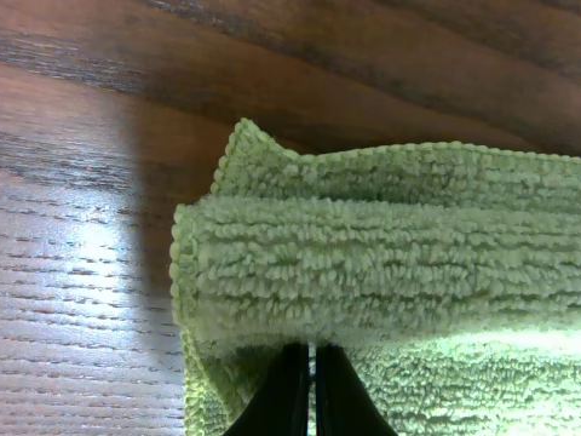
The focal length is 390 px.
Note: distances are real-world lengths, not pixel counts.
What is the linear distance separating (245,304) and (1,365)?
5.9 cm

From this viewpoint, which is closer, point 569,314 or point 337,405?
point 337,405

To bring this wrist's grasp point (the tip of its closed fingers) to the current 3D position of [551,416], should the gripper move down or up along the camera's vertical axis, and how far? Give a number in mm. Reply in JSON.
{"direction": "down", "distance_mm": 21}

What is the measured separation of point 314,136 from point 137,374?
0.07 metres

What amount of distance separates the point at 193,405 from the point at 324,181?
5.9cm

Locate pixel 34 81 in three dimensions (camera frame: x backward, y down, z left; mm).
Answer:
(-69, -24, 44)

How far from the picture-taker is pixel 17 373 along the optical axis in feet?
0.30

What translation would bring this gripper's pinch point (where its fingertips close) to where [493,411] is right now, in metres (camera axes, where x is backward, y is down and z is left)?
(-0.006, 0.018, -0.051)

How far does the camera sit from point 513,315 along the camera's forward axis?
0.08m

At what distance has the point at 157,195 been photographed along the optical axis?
79 millimetres

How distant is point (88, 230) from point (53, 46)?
0.03 meters

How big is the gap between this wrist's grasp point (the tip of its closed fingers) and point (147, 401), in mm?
40

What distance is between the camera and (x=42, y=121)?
7.2 centimetres

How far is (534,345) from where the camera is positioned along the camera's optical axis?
0.09 metres

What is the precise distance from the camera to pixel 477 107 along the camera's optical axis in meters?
0.08

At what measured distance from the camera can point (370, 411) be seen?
2.36 inches

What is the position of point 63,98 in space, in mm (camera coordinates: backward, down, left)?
(-71, -21, 40)

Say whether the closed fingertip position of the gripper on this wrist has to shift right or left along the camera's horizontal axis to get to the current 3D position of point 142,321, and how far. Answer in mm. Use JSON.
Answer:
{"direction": "left", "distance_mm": 37}

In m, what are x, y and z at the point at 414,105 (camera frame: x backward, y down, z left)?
(-0.078, -0.023, -0.025)

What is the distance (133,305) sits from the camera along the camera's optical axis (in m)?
0.09

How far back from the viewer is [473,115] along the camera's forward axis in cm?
8.0

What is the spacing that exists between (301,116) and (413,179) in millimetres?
26

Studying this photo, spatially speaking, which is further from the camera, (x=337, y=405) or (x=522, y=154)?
(x=522, y=154)

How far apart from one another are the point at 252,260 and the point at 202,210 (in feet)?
0.04
